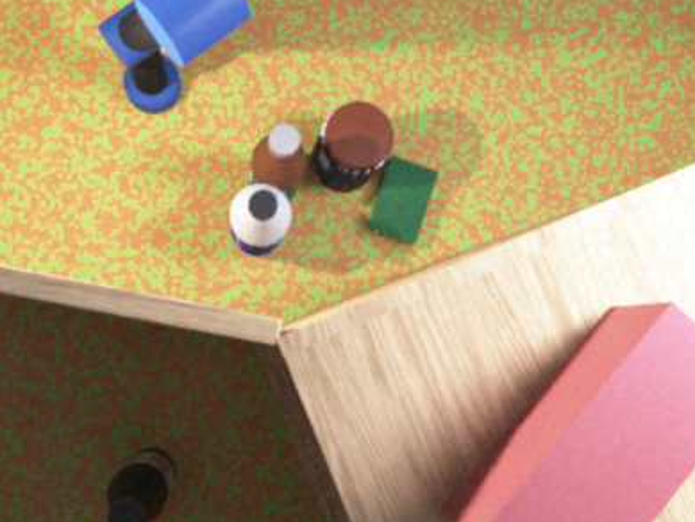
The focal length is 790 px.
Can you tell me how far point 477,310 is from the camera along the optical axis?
0.41m

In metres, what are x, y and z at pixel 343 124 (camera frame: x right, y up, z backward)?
(-0.005, 0.151, -0.871)

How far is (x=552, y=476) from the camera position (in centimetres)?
34.7

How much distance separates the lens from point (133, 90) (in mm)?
946

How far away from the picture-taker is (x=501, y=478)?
367 millimetres

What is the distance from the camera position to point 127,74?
0.95 meters

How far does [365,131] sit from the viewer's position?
2.866 ft

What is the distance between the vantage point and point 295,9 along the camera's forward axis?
40.15 inches

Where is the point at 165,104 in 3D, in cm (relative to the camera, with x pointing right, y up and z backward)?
(-22.2, 19.0, -95.3)

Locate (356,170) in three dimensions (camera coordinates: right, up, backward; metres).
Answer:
(0.009, 0.101, -0.885)

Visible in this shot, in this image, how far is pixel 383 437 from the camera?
399 millimetres

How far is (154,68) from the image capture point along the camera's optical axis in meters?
0.87
